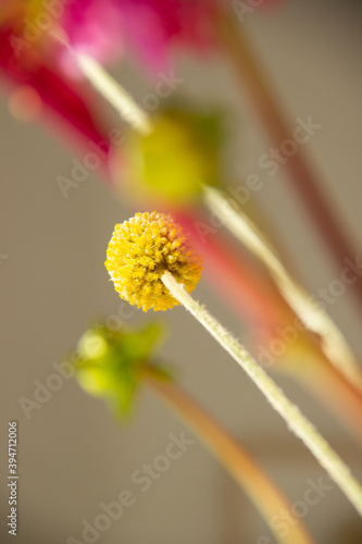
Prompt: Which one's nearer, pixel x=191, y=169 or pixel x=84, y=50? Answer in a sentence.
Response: In the depth comparison of pixel x=191, y=169 and pixel x=84, y=50, the closer one is pixel x=191, y=169.

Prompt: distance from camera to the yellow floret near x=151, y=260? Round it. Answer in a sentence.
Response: The scene depth at the yellow floret near x=151, y=260 is 22 centimetres.

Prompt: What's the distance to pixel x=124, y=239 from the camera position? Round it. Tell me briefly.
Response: The camera is separated from pixel x=124, y=239 by 22 centimetres.

